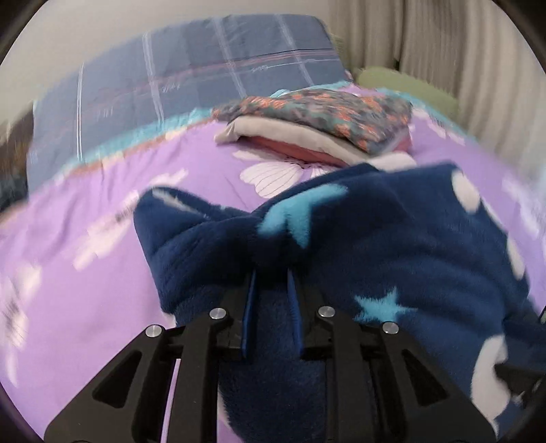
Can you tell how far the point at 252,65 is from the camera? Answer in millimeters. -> 672
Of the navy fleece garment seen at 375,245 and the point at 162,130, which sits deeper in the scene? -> point at 162,130
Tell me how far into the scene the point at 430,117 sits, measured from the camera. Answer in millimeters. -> 491
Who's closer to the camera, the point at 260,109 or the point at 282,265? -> point at 282,265
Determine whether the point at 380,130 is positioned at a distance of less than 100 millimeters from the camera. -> No
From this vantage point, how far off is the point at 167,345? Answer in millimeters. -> 60
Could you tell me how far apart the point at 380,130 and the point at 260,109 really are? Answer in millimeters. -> 164
